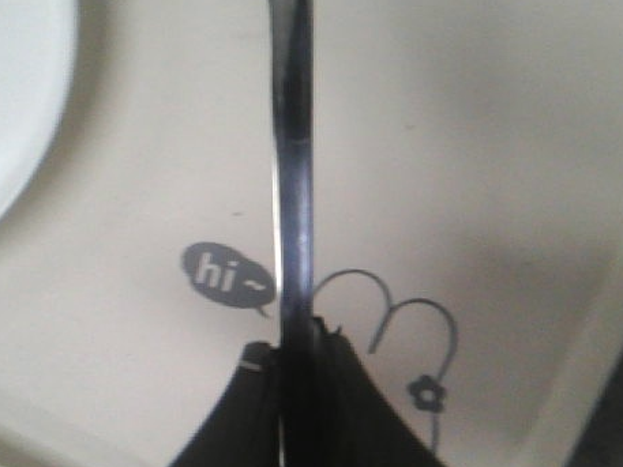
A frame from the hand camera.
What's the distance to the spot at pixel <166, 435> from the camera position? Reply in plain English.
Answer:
8.6 inches from the camera.
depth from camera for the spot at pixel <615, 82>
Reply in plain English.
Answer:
Depth: 8.2 inches.
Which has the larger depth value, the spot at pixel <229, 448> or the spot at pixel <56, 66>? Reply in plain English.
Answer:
It would be the spot at pixel <56, 66>.
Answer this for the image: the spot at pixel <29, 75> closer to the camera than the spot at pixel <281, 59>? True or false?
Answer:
False
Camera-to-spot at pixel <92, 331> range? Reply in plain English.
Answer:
The camera is 8.5 inches from the spot at pixel <92, 331>.
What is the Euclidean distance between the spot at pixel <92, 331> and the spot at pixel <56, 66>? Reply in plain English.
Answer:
Straight line: 3.3 inches.
